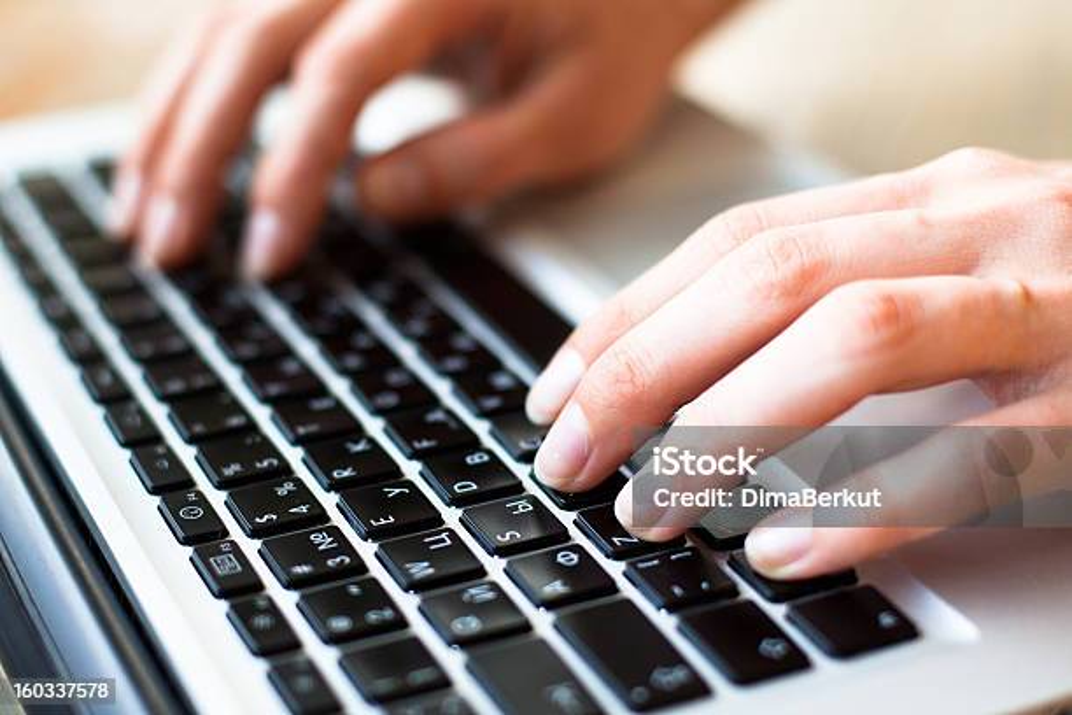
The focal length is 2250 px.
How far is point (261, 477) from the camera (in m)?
0.414
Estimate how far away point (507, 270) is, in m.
0.512
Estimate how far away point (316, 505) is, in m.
0.403
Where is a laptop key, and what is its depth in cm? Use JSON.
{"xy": [743, 642], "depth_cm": 36.3}
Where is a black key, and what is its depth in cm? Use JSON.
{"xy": [631, 656], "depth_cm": 36.0}
